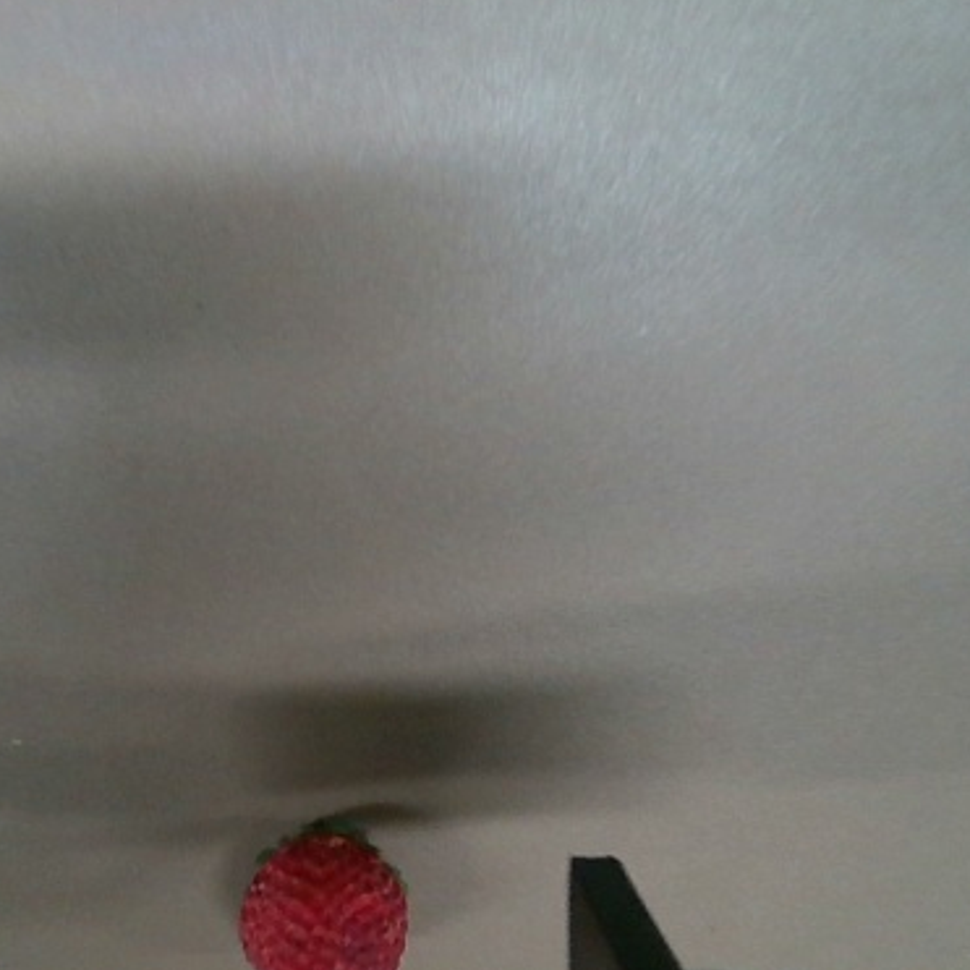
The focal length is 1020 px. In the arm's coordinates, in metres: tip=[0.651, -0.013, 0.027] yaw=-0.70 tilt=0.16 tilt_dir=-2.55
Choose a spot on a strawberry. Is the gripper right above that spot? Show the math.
Strawberry: pixel (325, 913)
Going straight down, the gripper lands at: (292, 762)
Offset right in the image ≈ 0.007 m
Offset up in the image ≈ -0.023 m
Image right, in the arm's axes = (cos(yaw), sin(yaw)) = (cos(-0.70), sin(-0.70)) = (0.765, -0.644)
Image up, in the arm's axes = (-sin(yaw), cos(yaw)) = (0.644, 0.765)
Move = offset right × image right + offset up × image up = 0.007 × (0.765, -0.644) + (-0.023) × (0.644, 0.765) = (-0.009, -0.022) m
Target = tip + move = (0.651, -0.013) + (-0.009, -0.022) = (0.642, -0.035) m
Length of the move = √((-0.009)² + (-0.022)²) = 0.024 m
Lined up (within 0.02 m)? 0.024 ≥ 0.02, so no
